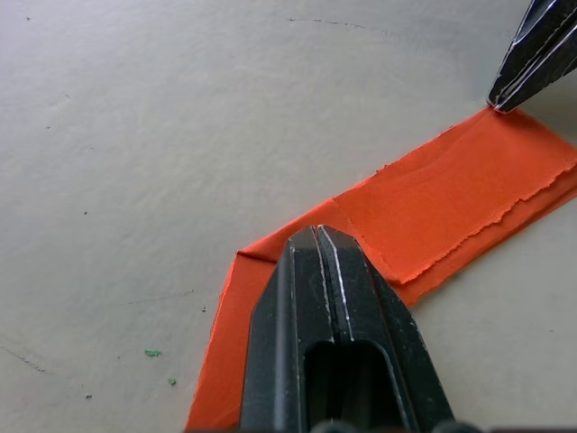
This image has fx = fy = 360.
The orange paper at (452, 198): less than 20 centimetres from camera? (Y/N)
Y
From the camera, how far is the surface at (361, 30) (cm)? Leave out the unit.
14.6
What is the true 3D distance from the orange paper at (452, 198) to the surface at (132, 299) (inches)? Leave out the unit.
4.0
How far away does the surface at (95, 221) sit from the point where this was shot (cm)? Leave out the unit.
11.1
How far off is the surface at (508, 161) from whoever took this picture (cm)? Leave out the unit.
12.0
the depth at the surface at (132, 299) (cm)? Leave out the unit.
10.0
